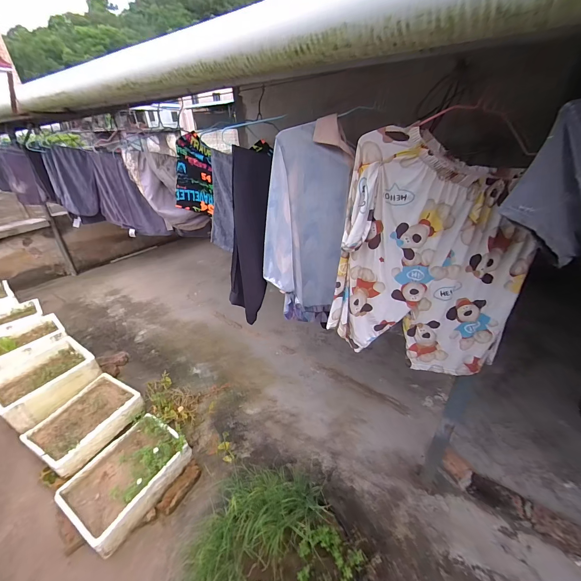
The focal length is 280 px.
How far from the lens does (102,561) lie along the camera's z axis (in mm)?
1217

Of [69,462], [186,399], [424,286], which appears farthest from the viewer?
[186,399]

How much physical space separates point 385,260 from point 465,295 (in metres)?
0.245

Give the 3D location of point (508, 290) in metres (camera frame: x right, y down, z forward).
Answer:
(0.548, 0.001, 0.709)

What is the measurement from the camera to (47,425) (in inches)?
63.07

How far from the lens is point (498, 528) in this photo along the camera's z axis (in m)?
1.259

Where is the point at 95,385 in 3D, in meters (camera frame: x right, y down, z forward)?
(-1.240, 0.606, 1.800)

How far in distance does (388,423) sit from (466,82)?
1791mm

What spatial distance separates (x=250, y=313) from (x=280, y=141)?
570 millimetres

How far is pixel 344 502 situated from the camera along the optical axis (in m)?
1.360

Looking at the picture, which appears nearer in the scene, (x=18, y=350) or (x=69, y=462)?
(x=69, y=462)

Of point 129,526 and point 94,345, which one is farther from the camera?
point 94,345

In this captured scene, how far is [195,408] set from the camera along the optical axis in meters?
1.807

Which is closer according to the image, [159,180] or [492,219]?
[492,219]

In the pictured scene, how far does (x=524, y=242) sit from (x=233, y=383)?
1892mm

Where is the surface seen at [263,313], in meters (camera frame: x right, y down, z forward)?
(-0.234, 0.197, 2.445)

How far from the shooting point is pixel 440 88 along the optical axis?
101.9cm

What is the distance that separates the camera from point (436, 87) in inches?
39.97

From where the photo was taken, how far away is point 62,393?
5.754 ft

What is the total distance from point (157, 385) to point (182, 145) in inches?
63.01

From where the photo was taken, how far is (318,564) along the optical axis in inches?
41.82

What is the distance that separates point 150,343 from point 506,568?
2.596 metres

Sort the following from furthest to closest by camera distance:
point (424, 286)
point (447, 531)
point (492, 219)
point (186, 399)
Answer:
1. point (186, 399)
2. point (447, 531)
3. point (424, 286)
4. point (492, 219)
